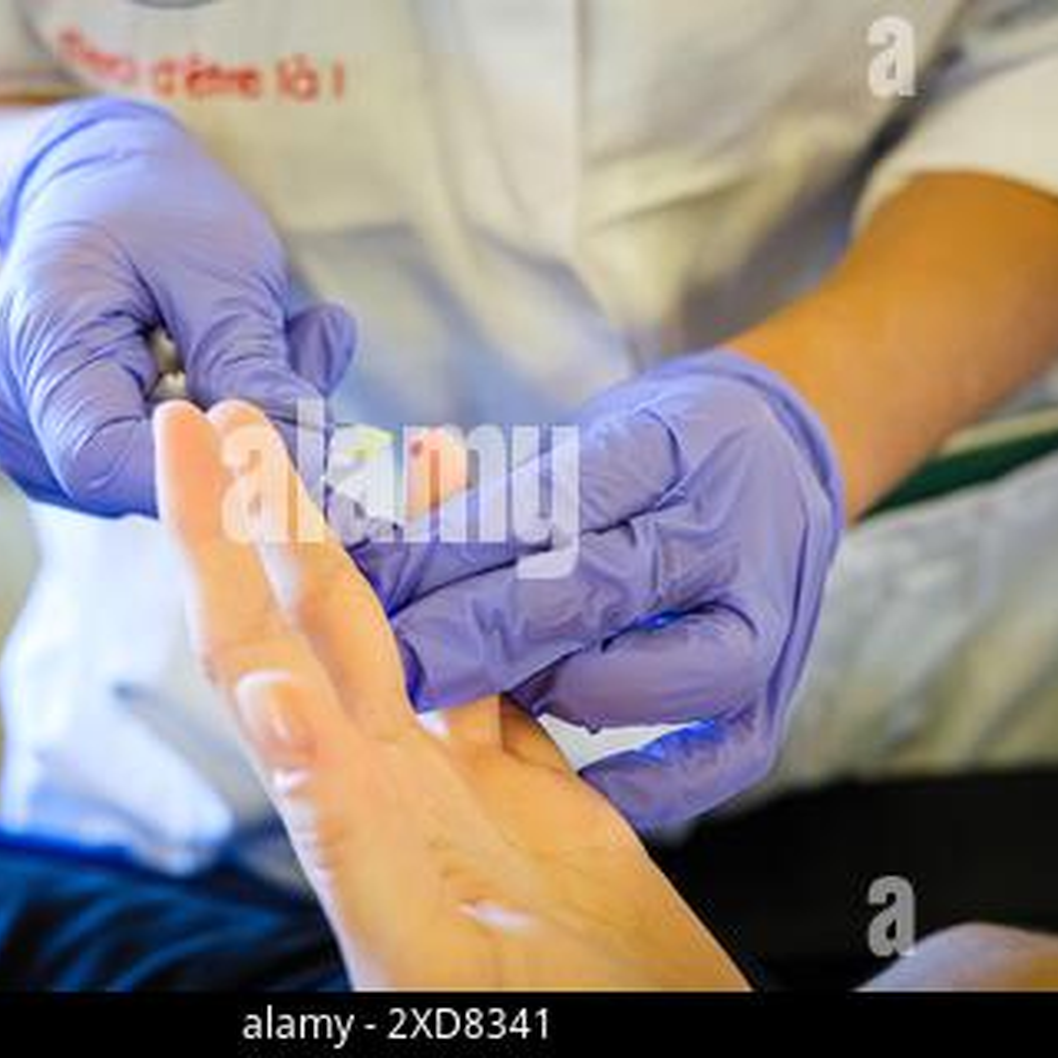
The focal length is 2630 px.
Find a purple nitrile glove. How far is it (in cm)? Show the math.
Location: (639, 583)
Endpoints: (421, 705), (828, 447)
Size in the image = √((828 − 421)² + (705 − 447)²) = 482 px
Real size ≈ 14.5 cm
Depth = focal length × real size / size in the image = 2630 × 14.5 / 482 = 79.1 cm
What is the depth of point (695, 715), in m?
0.79
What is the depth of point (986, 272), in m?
0.94
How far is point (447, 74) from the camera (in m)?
0.92
